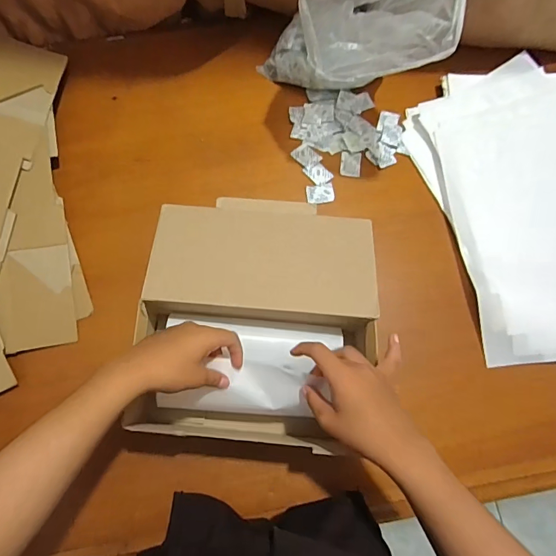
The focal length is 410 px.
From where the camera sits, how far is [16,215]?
51.8 centimetres

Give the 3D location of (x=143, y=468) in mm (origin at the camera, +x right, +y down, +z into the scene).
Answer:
(-167, 234, 485)

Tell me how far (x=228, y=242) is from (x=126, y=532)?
14.51 inches

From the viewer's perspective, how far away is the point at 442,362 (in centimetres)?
55.7

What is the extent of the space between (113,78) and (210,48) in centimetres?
16.8

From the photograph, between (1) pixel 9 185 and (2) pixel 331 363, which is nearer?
(2) pixel 331 363

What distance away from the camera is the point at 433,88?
65.2 centimetres

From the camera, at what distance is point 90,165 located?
57.4 cm

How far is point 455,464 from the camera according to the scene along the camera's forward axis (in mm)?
511

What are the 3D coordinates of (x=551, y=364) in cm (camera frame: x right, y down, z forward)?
(34.8, 11.2, 56.7)

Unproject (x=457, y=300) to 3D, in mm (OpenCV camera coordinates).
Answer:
(233, 29, 569)

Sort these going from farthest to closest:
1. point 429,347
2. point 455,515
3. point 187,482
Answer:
1. point 429,347
2. point 187,482
3. point 455,515

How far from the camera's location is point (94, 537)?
1.518ft

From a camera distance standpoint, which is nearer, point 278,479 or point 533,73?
point 278,479

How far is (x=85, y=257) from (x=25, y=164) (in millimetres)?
152

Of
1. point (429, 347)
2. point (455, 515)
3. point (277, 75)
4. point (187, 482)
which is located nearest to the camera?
point (455, 515)

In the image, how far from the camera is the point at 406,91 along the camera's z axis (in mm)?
660

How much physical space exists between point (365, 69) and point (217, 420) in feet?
1.464

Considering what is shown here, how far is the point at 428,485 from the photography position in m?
0.354

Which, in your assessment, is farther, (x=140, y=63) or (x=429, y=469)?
(x=140, y=63)

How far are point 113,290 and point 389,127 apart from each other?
477mm

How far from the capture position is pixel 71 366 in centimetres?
51.0

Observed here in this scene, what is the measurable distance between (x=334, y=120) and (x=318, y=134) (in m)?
0.035
